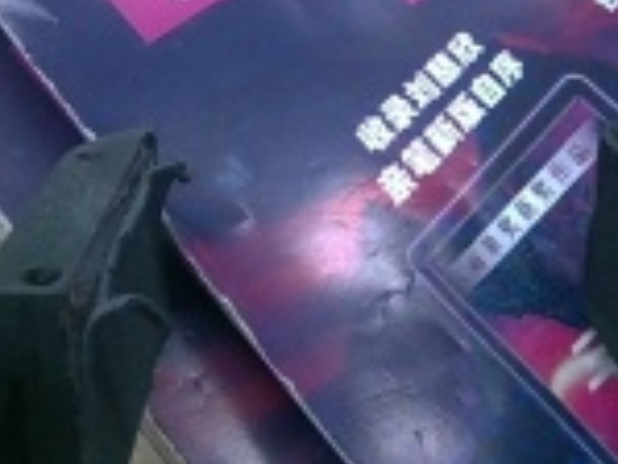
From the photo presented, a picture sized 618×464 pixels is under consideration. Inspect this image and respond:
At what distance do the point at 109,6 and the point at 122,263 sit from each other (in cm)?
5.8

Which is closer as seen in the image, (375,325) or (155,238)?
(155,238)

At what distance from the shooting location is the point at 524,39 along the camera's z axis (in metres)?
0.13

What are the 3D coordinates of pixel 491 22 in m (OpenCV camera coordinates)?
(0.027, -0.032, 0.133)

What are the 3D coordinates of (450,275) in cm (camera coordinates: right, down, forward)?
(1.8, 0.5, 11.7)

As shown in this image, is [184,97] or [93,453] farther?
[184,97]

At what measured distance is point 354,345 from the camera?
0.363 feet

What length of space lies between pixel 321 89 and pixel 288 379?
4.1 centimetres

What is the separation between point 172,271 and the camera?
9.5 cm

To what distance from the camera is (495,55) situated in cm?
13.1

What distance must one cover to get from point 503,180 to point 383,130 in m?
0.02

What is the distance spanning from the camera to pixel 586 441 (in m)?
0.10

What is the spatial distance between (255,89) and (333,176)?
0.65 inches

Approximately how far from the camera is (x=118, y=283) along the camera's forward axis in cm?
7.8

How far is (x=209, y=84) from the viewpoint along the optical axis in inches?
4.81

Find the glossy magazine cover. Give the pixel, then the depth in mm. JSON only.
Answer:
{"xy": [483, 64], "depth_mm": 130}

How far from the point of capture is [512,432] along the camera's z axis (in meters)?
0.11

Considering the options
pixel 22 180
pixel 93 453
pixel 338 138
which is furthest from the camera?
pixel 338 138
